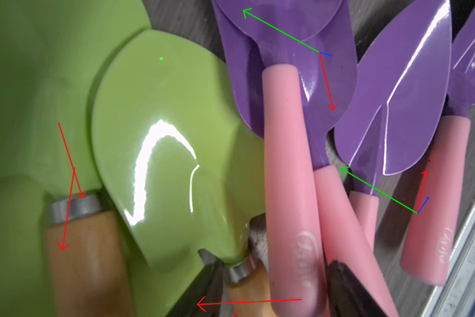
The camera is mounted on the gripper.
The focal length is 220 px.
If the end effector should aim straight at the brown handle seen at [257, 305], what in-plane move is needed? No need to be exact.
left: 1 centimetre, then down: 2 centimetres

